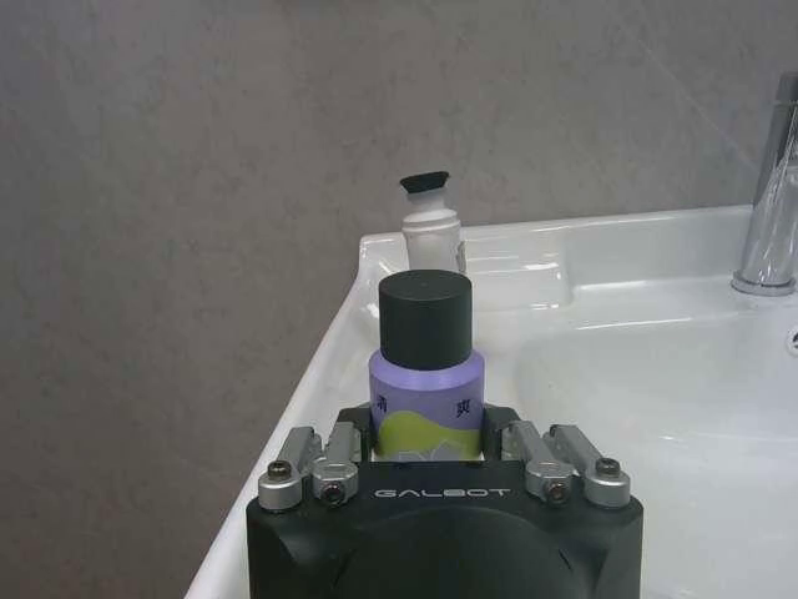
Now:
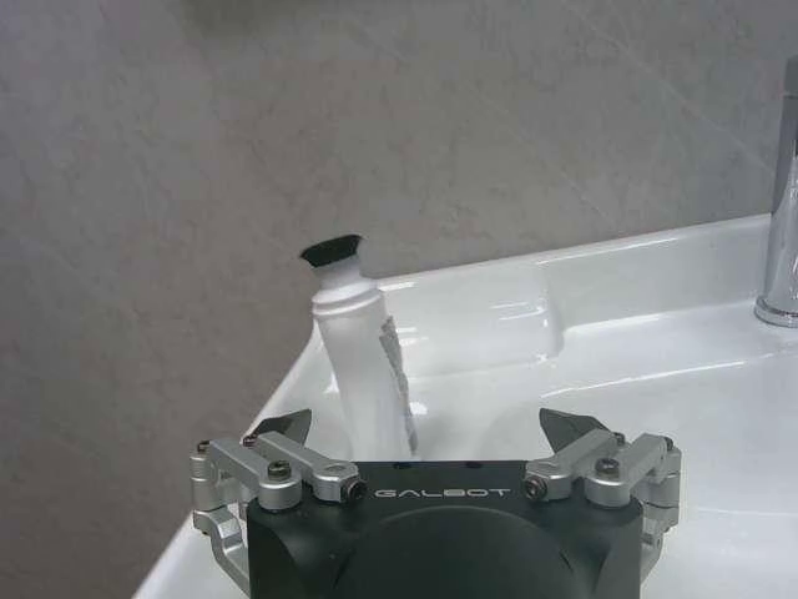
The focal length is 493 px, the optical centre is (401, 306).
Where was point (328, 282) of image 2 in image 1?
[418, 207]
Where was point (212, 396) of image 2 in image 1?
[249, 326]
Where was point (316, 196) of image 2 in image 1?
[370, 151]
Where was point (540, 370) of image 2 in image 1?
[556, 314]
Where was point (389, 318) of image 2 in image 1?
[462, 243]
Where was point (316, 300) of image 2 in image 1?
[407, 220]
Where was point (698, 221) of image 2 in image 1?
[693, 206]
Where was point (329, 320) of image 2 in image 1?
[417, 235]
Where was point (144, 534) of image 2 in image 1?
[163, 454]
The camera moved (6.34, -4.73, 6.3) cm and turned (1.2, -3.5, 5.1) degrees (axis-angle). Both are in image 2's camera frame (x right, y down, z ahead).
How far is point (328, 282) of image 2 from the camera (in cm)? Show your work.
Same point in image 1: (418, 207)
Lens distortion: small
With the camera's turn undone = (418, 207) rotated by (-1.2, 3.5, -5.1) degrees = (440, 215)
Disparity in x = 440 − 328 = 112 px
Pixels from centre = 440 − 401 = 39 px
Depth = (focal length × move right − pixels from centre × move ahead) / disparity = (493 × 6.34 − 39 × 6.3) / 112 = (3125.62 − 245.7) / 112 = 2879.92 / 112 = 25.7 cm
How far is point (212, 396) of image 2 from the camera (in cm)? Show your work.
Same point in image 1: (249, 326)
Lens distortion: small
With the camera's turn undone = (249, 326) rotated by (-1.2, 3.5, -5.1) degrees = (284, 348)
Disparity in x = 284 − 212 = 72 px
Pixels from centre = 284 − 401 = -117 px
Depth = (focal length × move right − pixels from centre × move ahead) / disparity = (493 × 6.34 − (-117) × 6.3) / 72 = (3125.62 − (-737.1)) / 72 = 3862.72 / 72 = 53.6 cm
